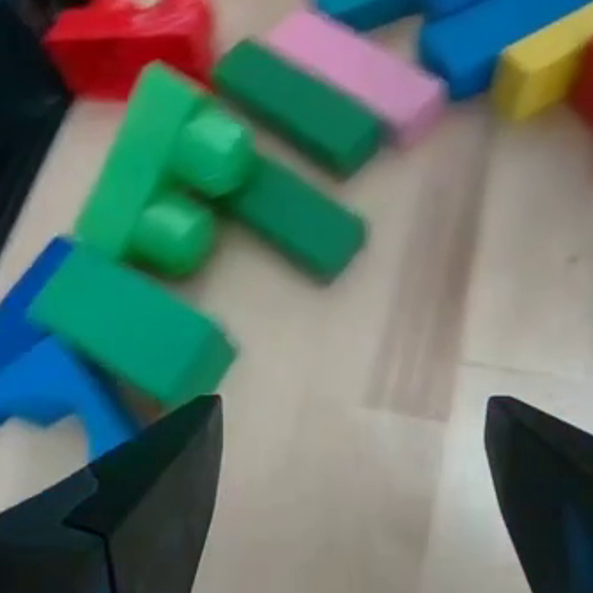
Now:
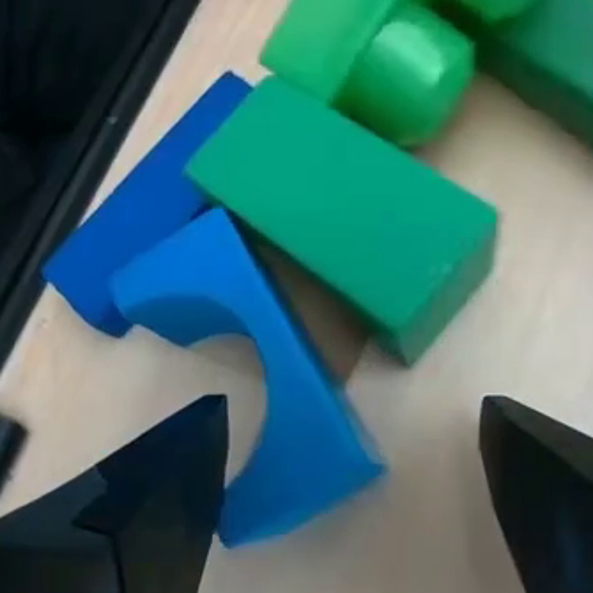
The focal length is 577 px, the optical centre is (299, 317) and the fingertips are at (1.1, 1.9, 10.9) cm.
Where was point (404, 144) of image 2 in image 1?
[174, 275]
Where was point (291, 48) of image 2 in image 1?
[92, 223]
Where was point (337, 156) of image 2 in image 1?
[122, 294]
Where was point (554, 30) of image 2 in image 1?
[259, 198]
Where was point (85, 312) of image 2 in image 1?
out of view
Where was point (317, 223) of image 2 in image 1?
[114, 338]
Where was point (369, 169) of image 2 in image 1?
[141, 300]
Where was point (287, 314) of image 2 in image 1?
[105, 397]
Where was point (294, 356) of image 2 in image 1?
[109, 423]
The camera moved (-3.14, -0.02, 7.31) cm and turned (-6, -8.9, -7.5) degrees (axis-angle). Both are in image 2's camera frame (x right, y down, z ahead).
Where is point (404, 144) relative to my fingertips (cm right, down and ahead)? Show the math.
Same point in image 1: (174, 275)
Lens distortion: small
With the camera's turn undone = (174, 275) rotated by (6, 8.9, 7.5) degrees = (275, 205)
Parallax in x = 275 − 404 = -129 px
Pixels from centre = 275 − 299 = -24 px
Depth = (focal length × move right − pixels from centre × move ahead) / parallax = (577 × (-3.14) − (-24) × 7.31) / (-129) = (-1811.78 − (-175.44)) / (-129) = -1636.34 / (-129) = 12.7 cm
Right of the camera = (x − centre x) × depth / focal length = (404 − 299) × 12.7 / 577 = 2.3 cm
Down from the camera = (y − centre y) × depth / focal length = (144 − 317) × 12.7 / 577 = -3.8 cm
Offset = (right, down, depth) − fingertips = (2.3, -3.8, 12.7) − (1.1, 1.9, 10.9) = (1.2, -5.7, 1.8) cm
If I closed now, would that point be between the fingertips? no
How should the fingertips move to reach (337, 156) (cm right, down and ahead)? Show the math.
Same point in image 1: (122, 294)
Lens distortion: small
With the camera's turn undone = (122, 294) rotated by (6, 8.9, 7.5) degrees = (223, 218)
Parallax in x = 223 − 337 = -114 px
Pixels from centre = 223 − 299 = -76 px
Depth = (focal length × move right − pixels from centre × move ahead) / parallax = (577 × (-3.14) − (-76) × 7.31) / (-114) = (-1811.78 − (-555.56)) / (-114) = -1256.22 / (-114) = 11.0 cm
Right of the camera = (x − centre x) × depth / focal length = (337 − 299) × 11.0 / 577 = 0.7 cm
Down from the camera = (y − centre y) × depth / focal length = (156 − 317) × 11.0 / 577 = -3.1 cm
Offset = (right, down, depth) − fingertips = (0.7, -3.1, 11.0) − (1.1, 1.9, 10.9) = (-0.4, -5.0, 0.1) cm
If I closed now, would that point be between the fingertips? no
